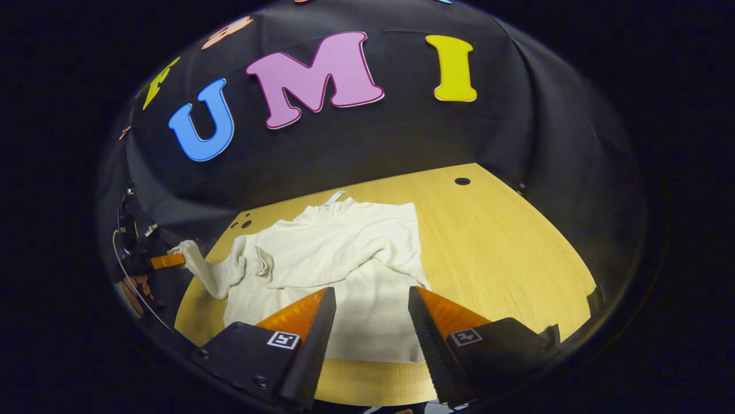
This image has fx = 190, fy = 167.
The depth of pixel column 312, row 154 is 58.3 cm.
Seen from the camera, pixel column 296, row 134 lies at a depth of 51.2 cm.
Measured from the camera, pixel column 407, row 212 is 48.3 cm away.
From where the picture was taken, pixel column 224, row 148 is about 47.1 cm away.
